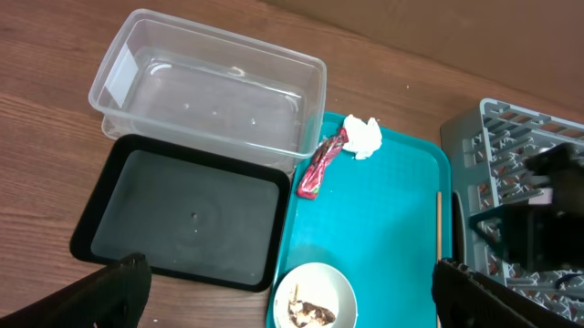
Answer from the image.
Input: camera to the spot at (557, 15) distance pls
Reply in plain English.
Output: Looking through the camera, the spot at (557, 15) is about 56.0 centimetres away.
Input: In terms of distance to the camera, which is greater: the spot at (408, 220) or the spot at (183, 197)? Reply in plain English.
Output: In terms of distance to the camera, between the spot at (408, 220) and the spot at (183, 197) the larger belongs to the spot at (408, 220).
Input: camera to the spot at (392, 107) distance pls
Reply in plain English.
Output: The distance between the lens and the spot at (392, 107) is 62.9 centimetres.
Input: The spot at (454, 111): how much farther than the spot at (264, 140)? Reply in plain English.
Output: Depth-wise, the spot at (454, 111) exceeds the spot at (264, 140) by 14.4 centimetres.
